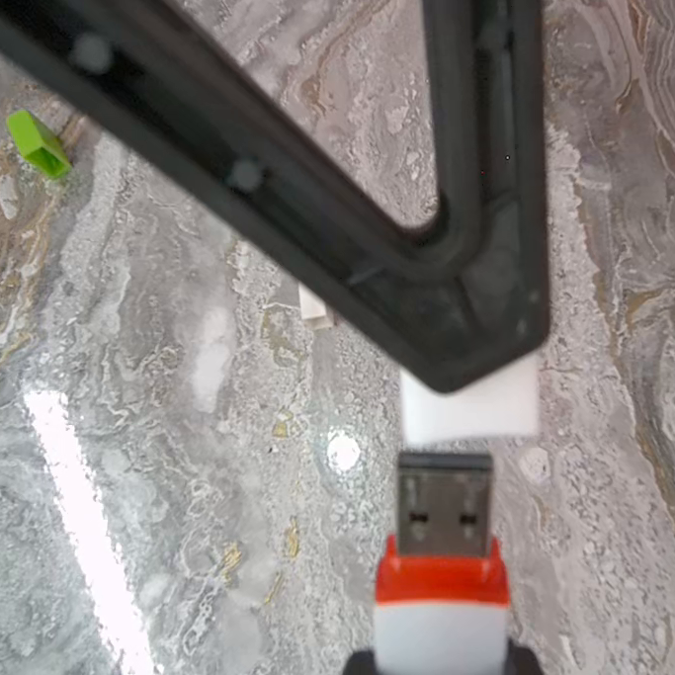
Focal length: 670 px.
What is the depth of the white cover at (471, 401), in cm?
7.6
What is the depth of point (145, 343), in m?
0.229
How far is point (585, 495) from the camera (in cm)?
21.6
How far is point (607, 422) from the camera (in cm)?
22.1
